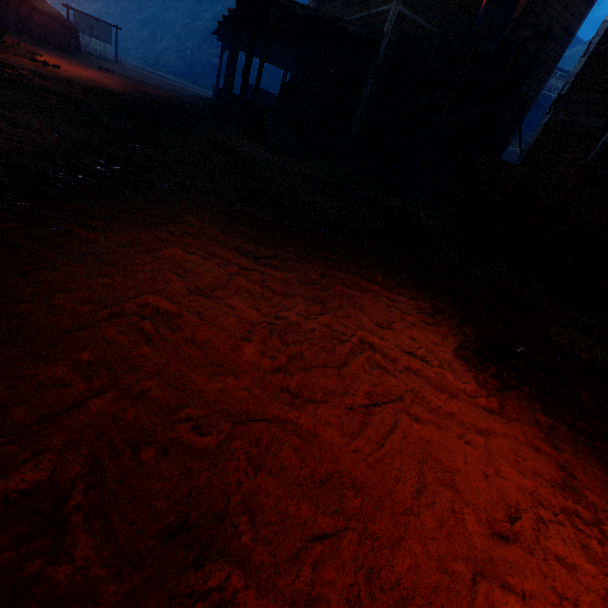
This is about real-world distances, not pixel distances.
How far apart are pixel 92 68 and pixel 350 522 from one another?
1857cm

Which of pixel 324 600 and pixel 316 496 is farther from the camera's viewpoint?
pixel 316 496

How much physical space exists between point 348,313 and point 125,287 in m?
1.53

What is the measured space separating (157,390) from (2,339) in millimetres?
674

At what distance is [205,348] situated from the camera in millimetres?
1620

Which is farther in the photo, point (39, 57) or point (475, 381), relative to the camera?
point (39, 57)

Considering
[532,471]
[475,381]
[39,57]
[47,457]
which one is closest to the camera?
[47,457]

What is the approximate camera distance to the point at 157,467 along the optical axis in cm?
106

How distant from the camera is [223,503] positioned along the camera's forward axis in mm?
1036

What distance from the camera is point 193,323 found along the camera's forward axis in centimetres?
171

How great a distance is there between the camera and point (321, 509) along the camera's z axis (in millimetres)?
1117

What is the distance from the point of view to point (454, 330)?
278cm

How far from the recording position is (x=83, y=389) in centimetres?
121

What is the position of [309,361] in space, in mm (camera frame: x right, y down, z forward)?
(31, 339, 1791)

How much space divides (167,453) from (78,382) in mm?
483

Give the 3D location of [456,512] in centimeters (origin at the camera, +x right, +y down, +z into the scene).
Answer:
(64, 88, 128)

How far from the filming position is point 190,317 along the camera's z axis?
5.70 feet

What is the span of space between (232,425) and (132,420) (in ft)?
1.25

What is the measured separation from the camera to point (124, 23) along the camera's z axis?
5356cm

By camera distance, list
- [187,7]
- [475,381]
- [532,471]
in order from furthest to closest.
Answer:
[187,7] → [475,381] → [532,471]

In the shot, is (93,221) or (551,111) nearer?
(93,221)

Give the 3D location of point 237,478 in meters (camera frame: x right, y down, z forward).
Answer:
(-0.25, 0.64, 1.11)

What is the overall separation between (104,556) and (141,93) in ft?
46.9
